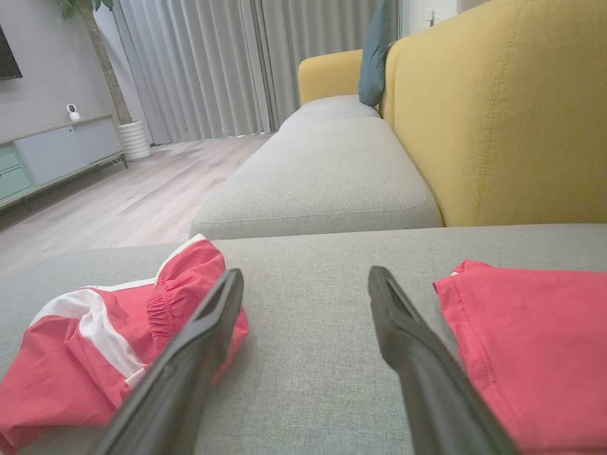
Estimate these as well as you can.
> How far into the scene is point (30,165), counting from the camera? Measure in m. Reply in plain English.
The photo places point (30,165) at a depth of 2.1 meters.
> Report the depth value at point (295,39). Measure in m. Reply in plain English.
In camera coordinates, point (295,39) has a depth of 3.4 meters.
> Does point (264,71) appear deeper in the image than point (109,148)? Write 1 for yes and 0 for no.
1
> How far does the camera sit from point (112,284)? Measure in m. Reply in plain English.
Relative to the camera, point (112,284) sits at a depth of 0.4 meters.
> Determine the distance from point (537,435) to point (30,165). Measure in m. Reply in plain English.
The direct distance between point (537,435) and point (30,165) works out to 2.8 meters.
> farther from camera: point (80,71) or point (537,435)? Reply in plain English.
Comparing how far point (80,71) and point (537,435) are from the camera, the farther is point (80,71).
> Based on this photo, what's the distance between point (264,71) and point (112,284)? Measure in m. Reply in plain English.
A straight line from point (264,71) to point (112,284) would be 3.6 meters long.
